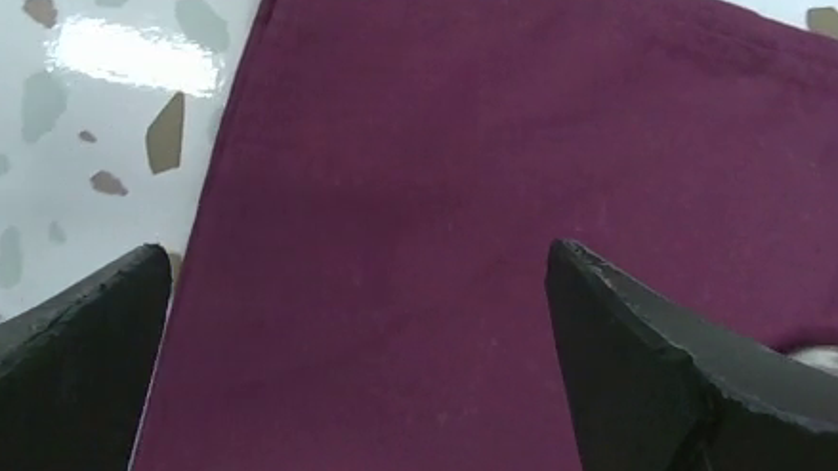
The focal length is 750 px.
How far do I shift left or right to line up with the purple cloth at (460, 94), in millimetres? 28mm to the right
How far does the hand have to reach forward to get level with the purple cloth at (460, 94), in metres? 0.088m
